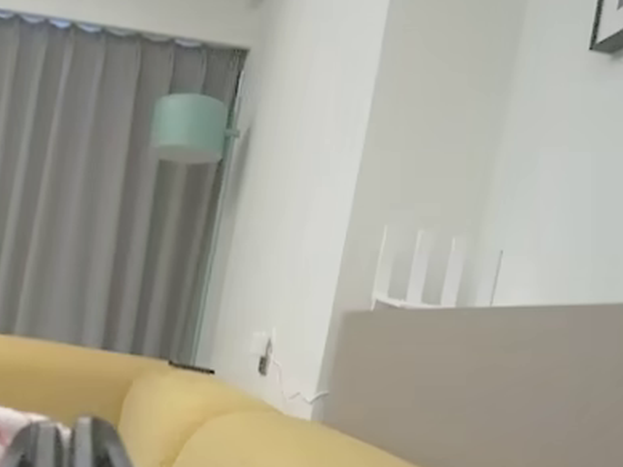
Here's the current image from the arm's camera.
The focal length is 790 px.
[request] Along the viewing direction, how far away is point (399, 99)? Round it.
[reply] It's roughly 1.8m from the lens.
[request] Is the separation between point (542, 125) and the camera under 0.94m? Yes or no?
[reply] No.
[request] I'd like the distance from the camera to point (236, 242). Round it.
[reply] 3.0m from the camera.
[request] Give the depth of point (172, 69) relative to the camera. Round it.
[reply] Roughly 3.7m.
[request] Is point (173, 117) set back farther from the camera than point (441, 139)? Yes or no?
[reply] Yes.
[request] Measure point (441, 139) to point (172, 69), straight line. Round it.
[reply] Straight line: 2.1m.
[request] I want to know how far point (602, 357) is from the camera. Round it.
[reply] Maybe 0.9m.
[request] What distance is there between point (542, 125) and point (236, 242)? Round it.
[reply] Around 1.5m.
